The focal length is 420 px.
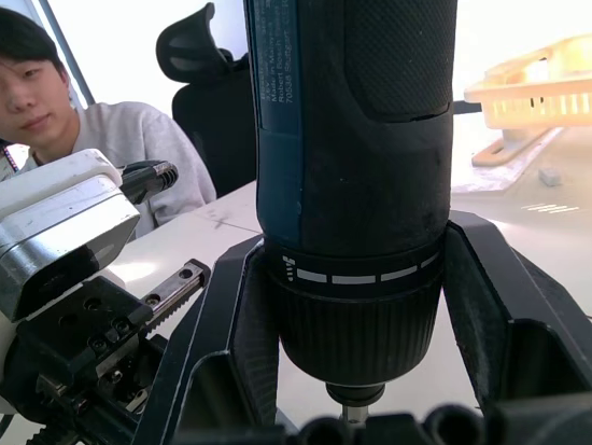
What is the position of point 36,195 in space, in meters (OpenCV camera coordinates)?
(-0.069, -0.007, 0.115)

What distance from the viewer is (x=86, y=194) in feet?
0.40

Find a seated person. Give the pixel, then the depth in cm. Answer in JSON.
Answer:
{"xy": [36, 89], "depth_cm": 81.0}

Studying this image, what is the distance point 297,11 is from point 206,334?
5.0 cm

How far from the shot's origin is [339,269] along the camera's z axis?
0.246 ft

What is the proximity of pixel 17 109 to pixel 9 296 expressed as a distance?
856 millimetres

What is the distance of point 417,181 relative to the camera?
7.1 centimetres

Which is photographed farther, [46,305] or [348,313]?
[46,305]

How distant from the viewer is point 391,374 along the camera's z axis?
0.09m

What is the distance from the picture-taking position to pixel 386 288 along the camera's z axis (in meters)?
0.08

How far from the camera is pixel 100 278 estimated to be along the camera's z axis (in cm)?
15.4

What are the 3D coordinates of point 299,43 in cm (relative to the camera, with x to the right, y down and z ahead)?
(0.1, -2.7, 6.3)

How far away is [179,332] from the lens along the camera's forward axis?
6.7 cm

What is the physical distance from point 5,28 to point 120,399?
857 mm

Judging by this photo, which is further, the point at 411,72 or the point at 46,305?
the point at 46,305

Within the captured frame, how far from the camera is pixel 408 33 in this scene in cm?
6.2
